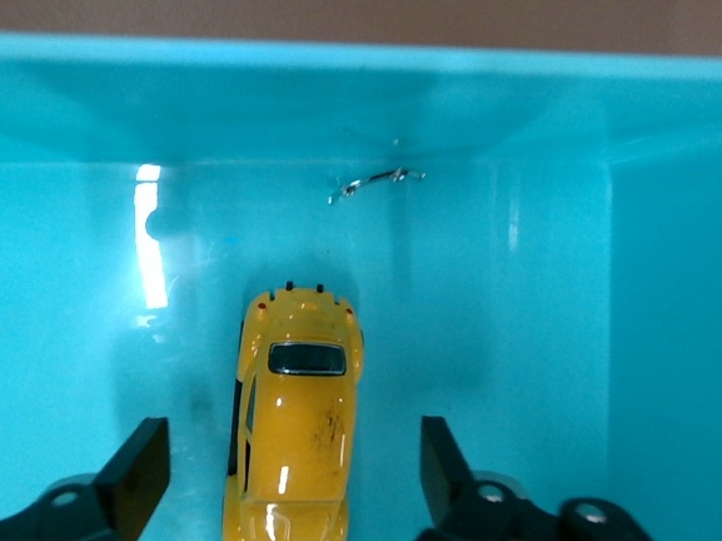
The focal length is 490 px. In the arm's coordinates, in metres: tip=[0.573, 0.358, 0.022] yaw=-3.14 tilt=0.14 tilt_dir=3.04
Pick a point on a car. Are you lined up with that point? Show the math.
Car: pixel (294, 407)
Going straight down, the gripper lands at: (295, 431)
Offset right in the image ≈ -0.001 m
Offset up in the image ≈ 0.014 m
Image right, in the arm's axes = (cos(yaw), sin(yaw)) = (cos(-3.14), sin(-3.14)) = (-1.000, -0.002)
Image up, in the arm's axes = (-sin(yaw), cos(yaw)) = (0.002, -1.000)
Move = offset right × image right + offset up × image up = -0.001 × (-1.000, -0.002) + 0.014 × (0.002, -1.000) = (0.001, -0.014) m
Target = tip + move = (0.573, 0.358) + (0.001, -0.014) = (0.574, 0.344) m
Length of the move = √(0.001² + (-0.014)²) = 0.014 m
Lined up (within 0.02 m)? 0.014 < 0.02, so yes
